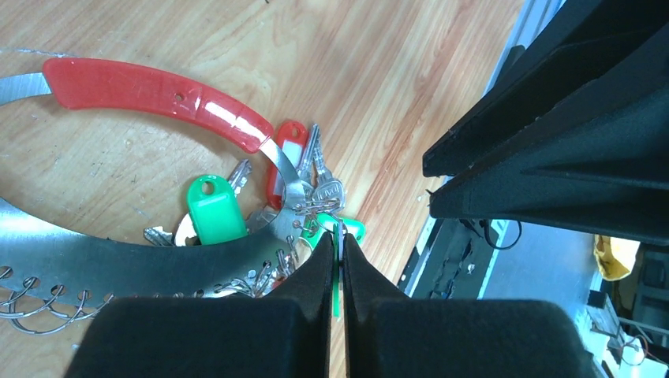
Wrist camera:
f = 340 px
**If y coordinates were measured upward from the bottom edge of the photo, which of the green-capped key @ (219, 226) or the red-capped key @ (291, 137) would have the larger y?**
the red-capped key

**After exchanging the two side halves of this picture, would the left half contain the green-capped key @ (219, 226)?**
no

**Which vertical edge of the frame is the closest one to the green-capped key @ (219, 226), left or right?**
left

